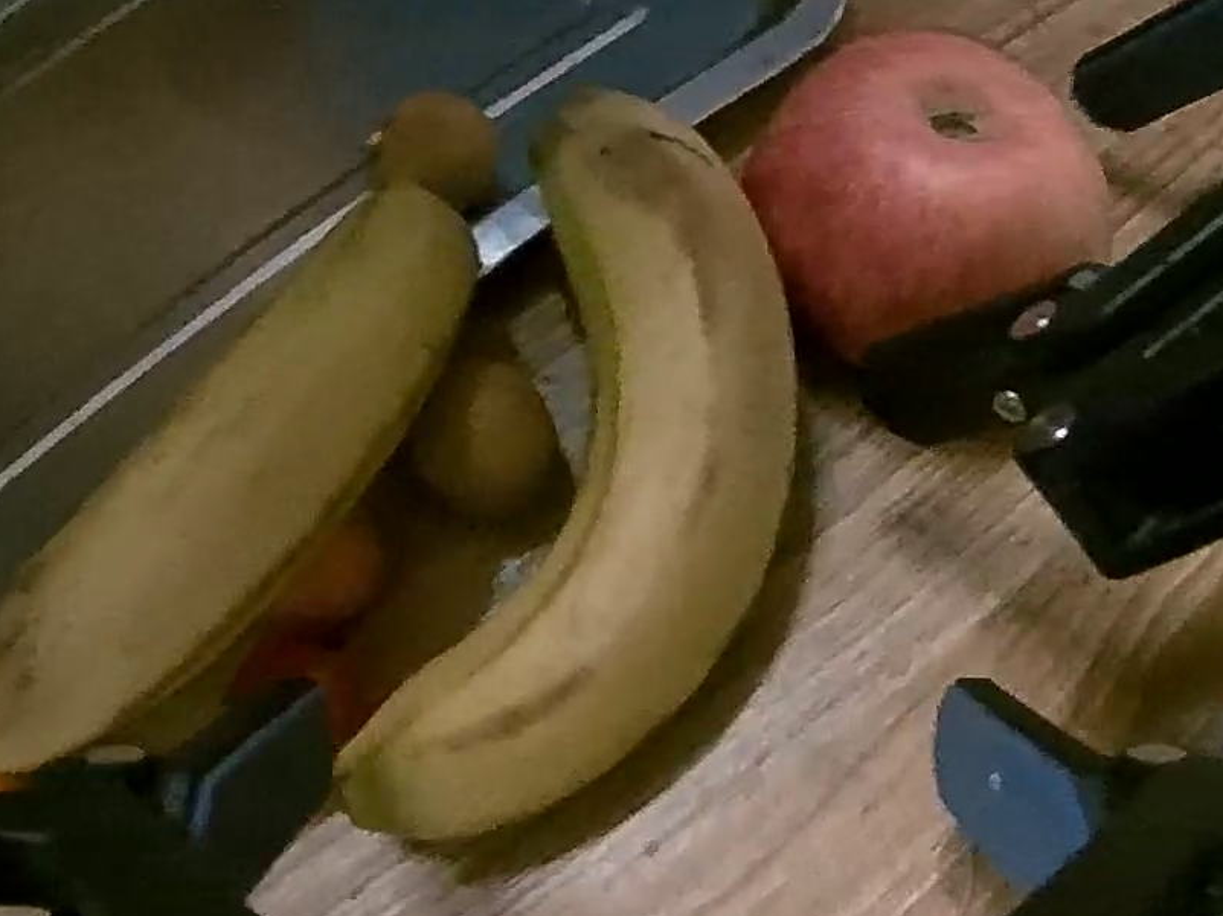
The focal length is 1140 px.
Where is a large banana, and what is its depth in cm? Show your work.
Pixel: (645, 586)
Edges: (499, 825), (720, 163)
Apparent size = √((720 - 499)² + (825 - 163)²) = 698 px
Actual size ≈ 11.7 cm
Distance from the camera = focal length · actual size / apparent size = 1140 · 11.7 / 698 = 19.1 cm
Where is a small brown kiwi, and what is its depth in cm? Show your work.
Pixel: (442, 145)
Edges: (384, 125), (496, 165)
Apparent size = √((496 - 384)² + (165 - 125)²) = 119 px
Actual size ≈ 2.5 cm
Distance from the camera = focal length · actual size / apparent size = 1140 · 2.5 / 119 = 23.9 cm
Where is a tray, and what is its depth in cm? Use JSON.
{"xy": [138, 110], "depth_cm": 26.7}
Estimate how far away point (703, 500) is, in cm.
18.0
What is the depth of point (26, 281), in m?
0.247
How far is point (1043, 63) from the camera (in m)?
0.255
